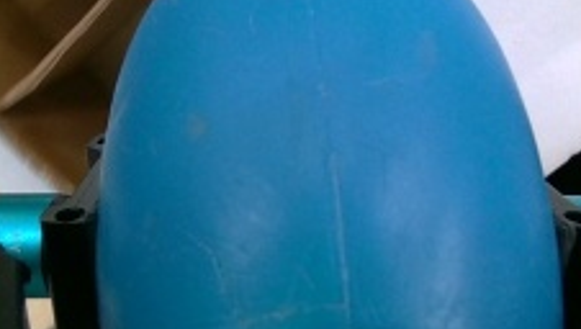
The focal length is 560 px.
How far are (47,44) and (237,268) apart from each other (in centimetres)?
36.6

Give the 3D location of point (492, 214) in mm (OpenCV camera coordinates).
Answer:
(25, 6, 71)

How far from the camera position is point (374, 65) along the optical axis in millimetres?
73

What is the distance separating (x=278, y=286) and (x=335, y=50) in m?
0.031

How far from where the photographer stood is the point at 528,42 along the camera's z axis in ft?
1.387

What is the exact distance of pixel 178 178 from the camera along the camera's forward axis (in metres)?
0.069

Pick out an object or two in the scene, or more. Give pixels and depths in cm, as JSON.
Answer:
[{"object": "blue bottle", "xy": [322, 165], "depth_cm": 6.8}]

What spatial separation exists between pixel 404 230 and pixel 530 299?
0.019m

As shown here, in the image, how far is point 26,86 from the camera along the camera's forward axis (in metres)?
0.243

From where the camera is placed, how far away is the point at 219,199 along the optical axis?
6.7cm

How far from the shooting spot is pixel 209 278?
6.5 cm

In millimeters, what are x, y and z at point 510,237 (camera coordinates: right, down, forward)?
(27, 9, 71)

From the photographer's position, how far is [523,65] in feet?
1.403

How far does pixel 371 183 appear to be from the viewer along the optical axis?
0.068 meters
